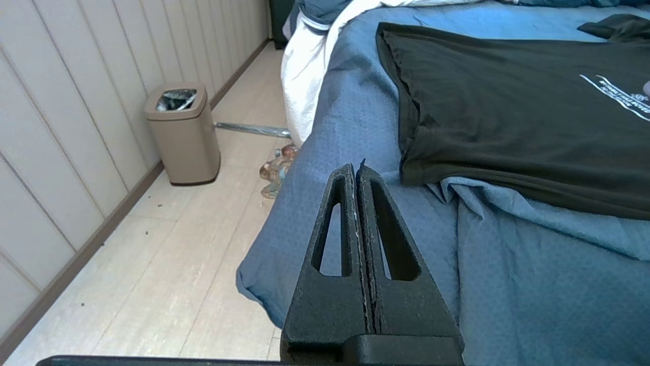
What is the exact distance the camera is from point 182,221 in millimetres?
1065

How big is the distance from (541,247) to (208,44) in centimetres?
156.2

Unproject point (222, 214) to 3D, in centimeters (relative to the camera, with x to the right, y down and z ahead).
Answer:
(-33.8, 8.8, 108.6)

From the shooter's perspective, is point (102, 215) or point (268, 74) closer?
point (102, 215)

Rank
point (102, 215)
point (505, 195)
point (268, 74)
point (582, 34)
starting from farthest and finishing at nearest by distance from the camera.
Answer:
point (268, 74) > point (102, 215) > point (582, 34) > point (505, 195)

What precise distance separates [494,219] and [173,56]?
130.8 cm

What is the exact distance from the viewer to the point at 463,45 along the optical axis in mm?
581

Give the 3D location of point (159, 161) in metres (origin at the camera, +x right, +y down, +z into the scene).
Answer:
(-0.629, -0.098, 1.245)

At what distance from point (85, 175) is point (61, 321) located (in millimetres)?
389

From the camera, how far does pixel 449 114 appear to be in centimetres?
37.3

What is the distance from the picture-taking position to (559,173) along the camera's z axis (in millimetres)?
304

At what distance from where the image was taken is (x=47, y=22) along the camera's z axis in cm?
76.4

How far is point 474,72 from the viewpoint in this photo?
0.47m

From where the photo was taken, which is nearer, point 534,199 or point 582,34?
point 534,199

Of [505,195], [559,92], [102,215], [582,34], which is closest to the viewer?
[505,195]

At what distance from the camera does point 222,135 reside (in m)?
1.34

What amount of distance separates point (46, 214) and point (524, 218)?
104.7 centimetres

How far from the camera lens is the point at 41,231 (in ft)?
2.74

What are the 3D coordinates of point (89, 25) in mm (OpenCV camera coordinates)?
(-627, -430, 869)

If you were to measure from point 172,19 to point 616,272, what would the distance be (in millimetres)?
1410

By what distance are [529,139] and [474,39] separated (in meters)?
0.34

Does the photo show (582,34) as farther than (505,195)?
Yes

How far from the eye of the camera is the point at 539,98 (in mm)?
419
